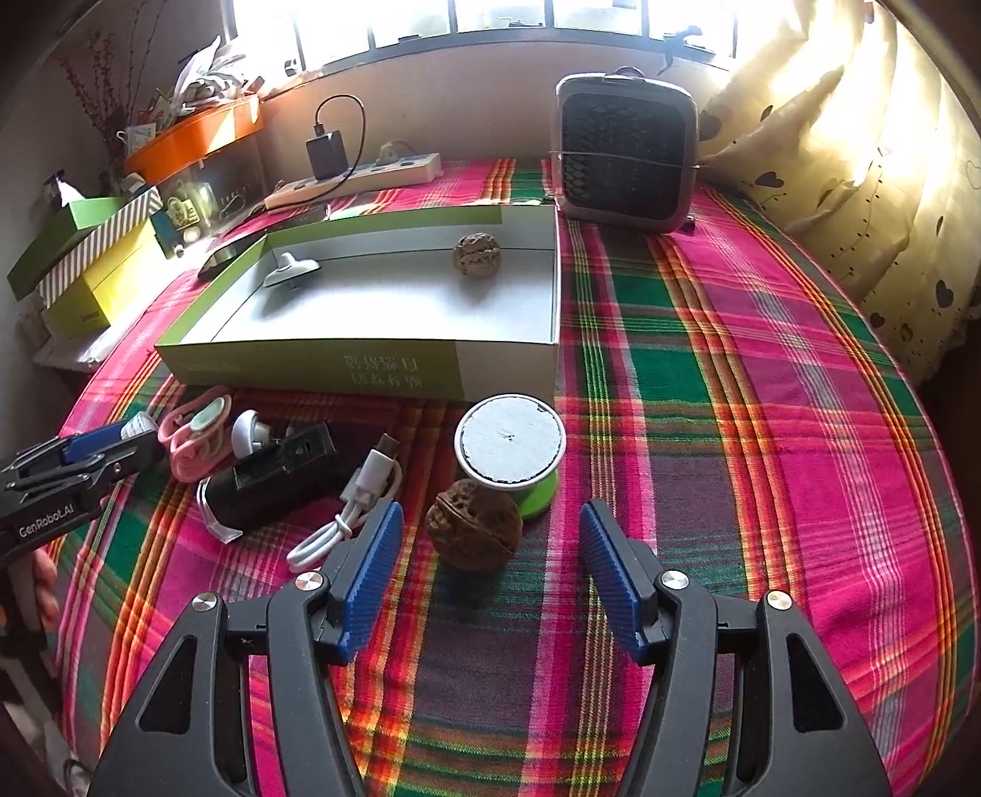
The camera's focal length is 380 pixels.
Would denying that the dark walnut near x=471, y=521 is to the right of the small black fan near x=625, y=139 be a mistake?
a) yes
b) no

b

Which side edge of the image does the dark walnut near x=471, y=521 manage to be nearer to than the small black fan near x=625, y=139, left or right?
a) right
b) left

b

